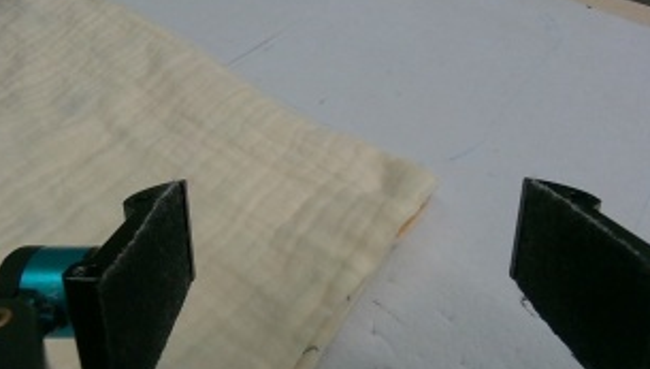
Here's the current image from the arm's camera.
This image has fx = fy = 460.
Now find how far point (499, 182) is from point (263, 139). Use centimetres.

10.8 centimetres.

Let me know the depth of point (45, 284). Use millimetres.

71 millimetres.

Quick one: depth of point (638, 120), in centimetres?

23.7 centimetres.

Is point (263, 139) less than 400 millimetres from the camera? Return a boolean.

True

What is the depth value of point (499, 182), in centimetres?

20.6 centimetres.

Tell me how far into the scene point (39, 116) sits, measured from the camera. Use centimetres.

22.3 centimetres.

